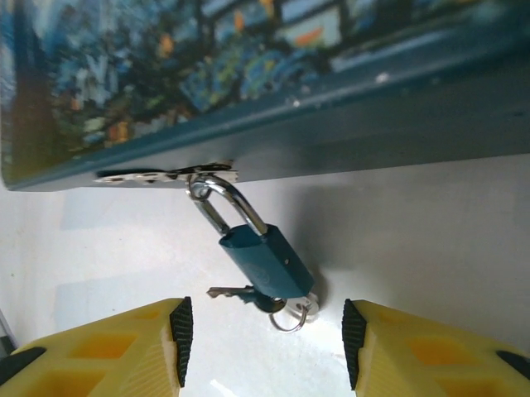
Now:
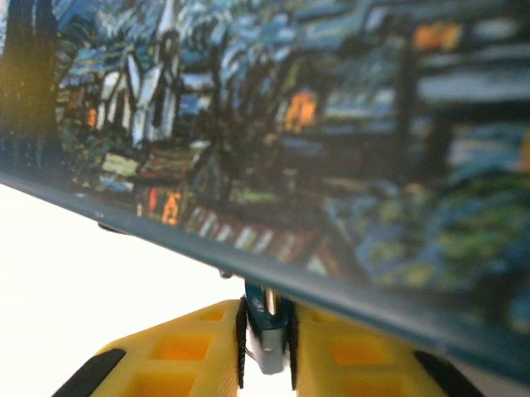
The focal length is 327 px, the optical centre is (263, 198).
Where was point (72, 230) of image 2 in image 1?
[92, 234]
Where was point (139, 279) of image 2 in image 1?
[147, 256]
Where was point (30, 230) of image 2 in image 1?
[61, 244]
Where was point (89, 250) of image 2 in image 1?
[107, 246]
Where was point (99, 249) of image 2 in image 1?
[115, 242]
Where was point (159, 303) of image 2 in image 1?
[164, 270]
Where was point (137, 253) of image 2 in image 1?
[142, 236]
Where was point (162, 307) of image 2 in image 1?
[166, 273]
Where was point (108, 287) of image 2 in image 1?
[125, 271]
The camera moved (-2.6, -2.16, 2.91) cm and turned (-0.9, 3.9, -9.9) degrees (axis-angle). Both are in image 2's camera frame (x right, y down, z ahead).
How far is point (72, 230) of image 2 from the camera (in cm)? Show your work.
Same point in image 1: (92, 234)
Lens distortion: small
Corrected for the turn = (92, 234) rotated by (0.9, -3.9, 9.9) degrees = (59, 197)
Parallax in y = 197 - 230 = -33 px
Pixels from centre = 197 - 198 = -1 px
Depth = (focal length * move down - pixels from centre * move ahead) / parallax = (327 * (-2.16) - (-1) * 2.91) / (-33) = (-706.32 - (-2.91)) / (-33) = -703.41 / (-33) = 21.3 cm
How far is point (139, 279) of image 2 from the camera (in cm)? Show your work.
Same point in image 1: (147, 256)
Lens distortion: small
Corrected for the turn = (147, 256) rotated by (0.9, -3.9, 9.9) degrees = (114, 229)
Parallax in y = 229 - 279 = -50 px
Pixels from centre = 229 - 198 = 31 px
Depth = (focal length * move down - pixels from centre * move ahead) / parallax = (327 * (-2.16) - 31 * 2.91) / (-50) = (-706.32 - 90.21) / (-50) = -796.53 / (-50) = 15.9 cm
